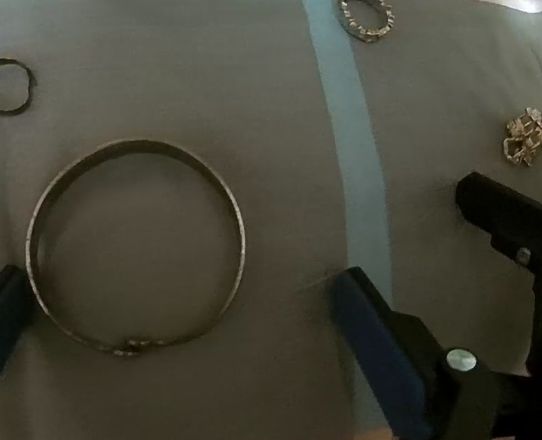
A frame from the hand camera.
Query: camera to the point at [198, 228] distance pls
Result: 4.6 in
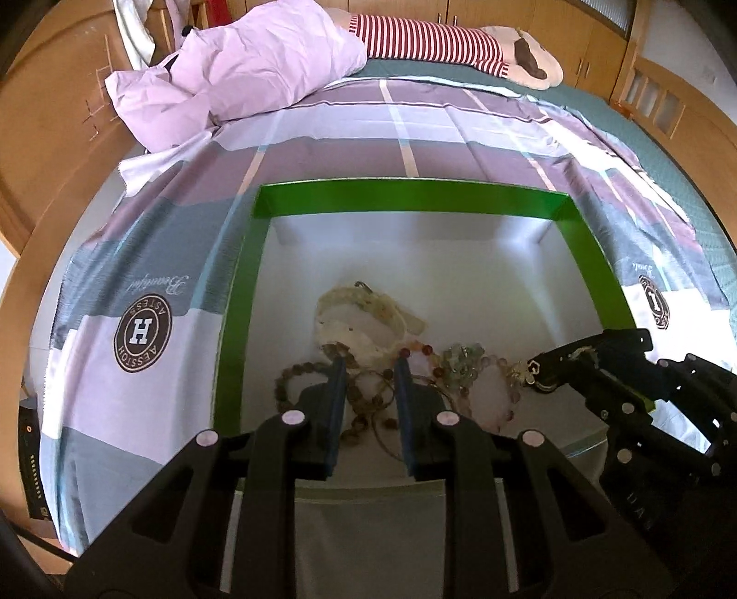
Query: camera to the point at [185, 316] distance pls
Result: 8.4 in
